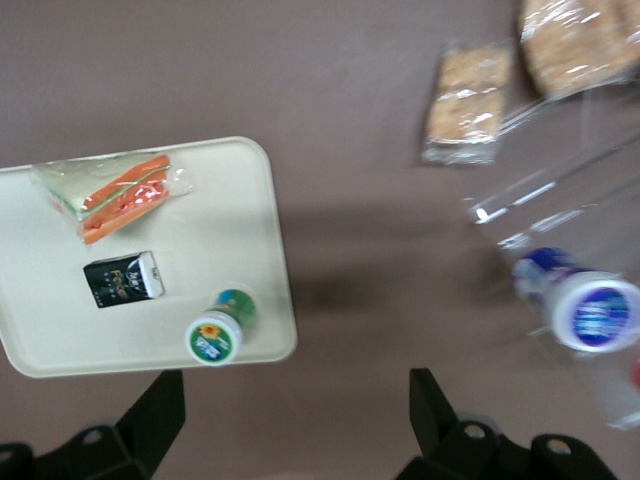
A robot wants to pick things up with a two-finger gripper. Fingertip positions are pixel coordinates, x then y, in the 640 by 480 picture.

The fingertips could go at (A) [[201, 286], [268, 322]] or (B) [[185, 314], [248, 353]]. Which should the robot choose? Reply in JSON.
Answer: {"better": "B", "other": "slips"}

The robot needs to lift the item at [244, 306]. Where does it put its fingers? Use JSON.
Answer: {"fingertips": [[191, 308], [251, 347]]}

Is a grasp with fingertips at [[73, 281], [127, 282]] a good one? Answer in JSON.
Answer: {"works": false, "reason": "finger_hits_object"}

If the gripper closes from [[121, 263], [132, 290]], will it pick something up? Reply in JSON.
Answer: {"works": false, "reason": "too_narrow"}

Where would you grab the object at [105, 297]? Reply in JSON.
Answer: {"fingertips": [[117, 247], [138, 305]]}

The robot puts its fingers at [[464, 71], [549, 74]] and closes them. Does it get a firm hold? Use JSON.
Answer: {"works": false, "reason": "finger_hits_object"}

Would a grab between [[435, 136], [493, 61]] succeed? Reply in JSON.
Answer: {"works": false, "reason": "too_narrow"}

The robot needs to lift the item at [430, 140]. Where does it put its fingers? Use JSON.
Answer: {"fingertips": [[420, 98], [504, 109]]}

